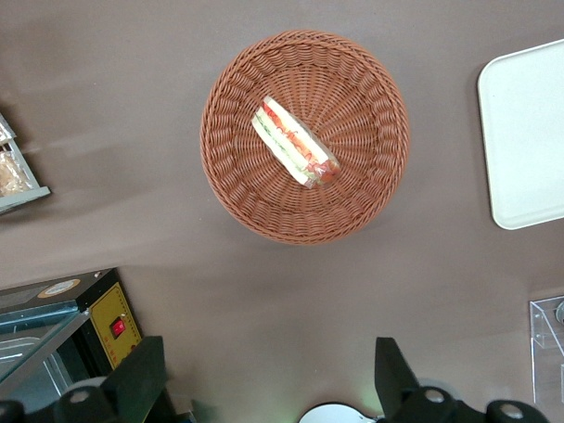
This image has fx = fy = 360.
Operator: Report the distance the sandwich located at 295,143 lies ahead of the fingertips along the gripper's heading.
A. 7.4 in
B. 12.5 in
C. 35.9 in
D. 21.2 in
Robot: B. 12.5 in
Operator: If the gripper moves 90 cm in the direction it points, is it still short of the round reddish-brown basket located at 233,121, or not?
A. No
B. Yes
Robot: A. No
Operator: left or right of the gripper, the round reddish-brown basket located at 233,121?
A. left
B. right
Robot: A. left
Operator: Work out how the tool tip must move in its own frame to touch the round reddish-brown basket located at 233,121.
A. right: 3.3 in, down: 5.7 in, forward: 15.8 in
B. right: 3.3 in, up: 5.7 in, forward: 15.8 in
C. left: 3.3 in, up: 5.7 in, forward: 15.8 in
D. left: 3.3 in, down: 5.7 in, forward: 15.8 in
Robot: C. left: 3.3 in, up: 5.7 in, forward: 15.8 in
